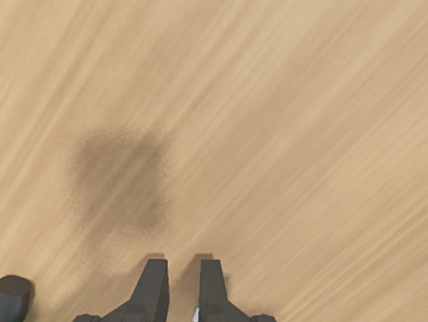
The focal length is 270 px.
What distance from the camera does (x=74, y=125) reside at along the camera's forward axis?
10.1 cm

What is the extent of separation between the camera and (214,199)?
0.110 metres

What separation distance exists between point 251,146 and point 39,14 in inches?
3.36

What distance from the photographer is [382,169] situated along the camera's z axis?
106mm

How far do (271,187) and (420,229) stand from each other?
0.068m

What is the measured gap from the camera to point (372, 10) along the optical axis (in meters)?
0.089

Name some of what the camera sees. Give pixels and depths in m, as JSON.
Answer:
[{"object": "plug", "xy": [7, 310], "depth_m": 0.113}]

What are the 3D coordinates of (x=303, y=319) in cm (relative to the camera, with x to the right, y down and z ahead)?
(4.4, 7.8, 13.0)

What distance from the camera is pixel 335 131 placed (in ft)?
0.333

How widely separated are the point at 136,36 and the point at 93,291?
0.113m

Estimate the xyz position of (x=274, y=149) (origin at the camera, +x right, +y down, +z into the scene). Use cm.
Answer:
(2.3, -0.4, 10.4)

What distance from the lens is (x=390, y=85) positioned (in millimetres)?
96

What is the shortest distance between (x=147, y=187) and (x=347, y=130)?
8.1 cm

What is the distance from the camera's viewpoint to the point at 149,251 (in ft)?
0.387

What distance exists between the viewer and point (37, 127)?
0.101 metres
